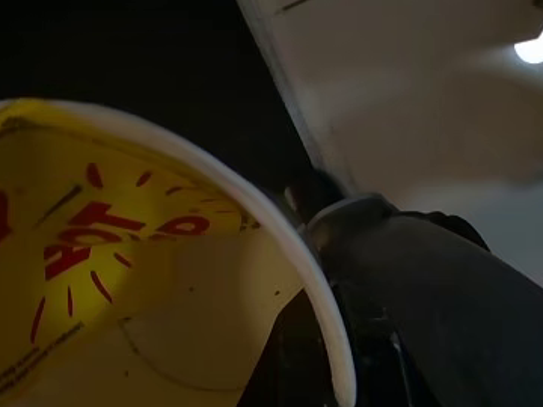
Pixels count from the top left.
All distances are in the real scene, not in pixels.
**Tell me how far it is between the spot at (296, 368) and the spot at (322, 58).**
53.5 centimeters

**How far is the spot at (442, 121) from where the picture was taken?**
59.3 centimeters

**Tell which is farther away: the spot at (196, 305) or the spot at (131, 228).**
the spot at (196, 305)

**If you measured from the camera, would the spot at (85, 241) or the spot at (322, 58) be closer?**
the spot at (85, 241)

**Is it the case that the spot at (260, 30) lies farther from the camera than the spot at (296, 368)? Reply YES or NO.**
YES

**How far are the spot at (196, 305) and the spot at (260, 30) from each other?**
47.5 centimeters

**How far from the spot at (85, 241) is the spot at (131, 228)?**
0.9 centimeters

